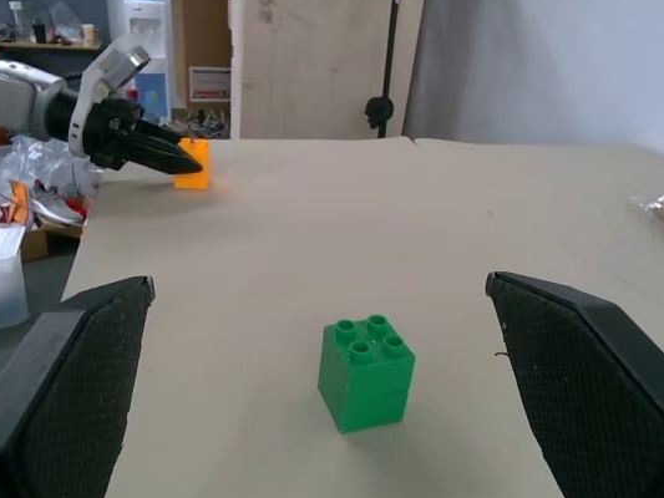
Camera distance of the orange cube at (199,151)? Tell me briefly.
Around 46.4cm.
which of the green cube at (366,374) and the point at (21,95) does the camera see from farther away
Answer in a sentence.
I think the point at (21,95).
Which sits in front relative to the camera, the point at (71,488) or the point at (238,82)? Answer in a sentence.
The point at (71,488) is nearer.
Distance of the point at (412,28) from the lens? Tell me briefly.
Close to 117.1cm.
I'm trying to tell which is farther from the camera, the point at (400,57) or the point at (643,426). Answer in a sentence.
It would be the point at (400,57).
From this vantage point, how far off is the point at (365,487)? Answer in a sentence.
The point at (365,487) sits about 20.4cm away.
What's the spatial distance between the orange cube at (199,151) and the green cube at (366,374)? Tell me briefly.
Around 32.7cm, point to point.
